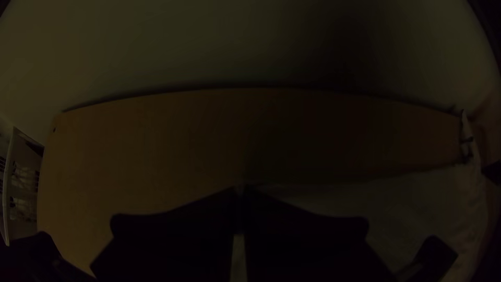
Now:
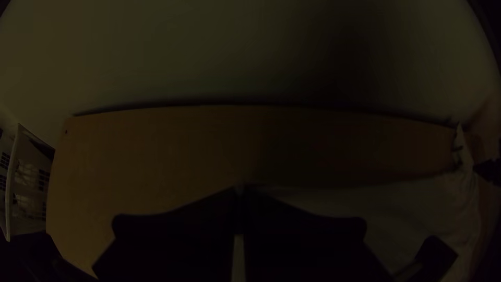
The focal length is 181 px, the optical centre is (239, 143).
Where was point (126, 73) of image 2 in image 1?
[108, 61]
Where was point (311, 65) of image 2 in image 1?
[311, 40]
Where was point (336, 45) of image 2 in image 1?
[338, 17]
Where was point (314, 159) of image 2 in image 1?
[320, 147]
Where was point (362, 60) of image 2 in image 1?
[367, 36]
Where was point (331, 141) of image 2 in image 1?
[338, 126]
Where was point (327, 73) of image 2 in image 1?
[329, 50]
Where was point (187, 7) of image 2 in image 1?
out of view
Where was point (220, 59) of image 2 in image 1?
[207, 37]
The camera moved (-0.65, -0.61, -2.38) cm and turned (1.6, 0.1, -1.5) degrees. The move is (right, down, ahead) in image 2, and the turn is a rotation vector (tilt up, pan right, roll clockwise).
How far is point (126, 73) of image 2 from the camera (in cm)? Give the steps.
In image 1: (108, 61)
Lens distortion: too large to triangulate
Depth ≈ 15.7 cm
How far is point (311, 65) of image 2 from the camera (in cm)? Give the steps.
In image 1: (311, 40)
Lens distortion: too large to triangulate
Depth ≈ 15.2 cm
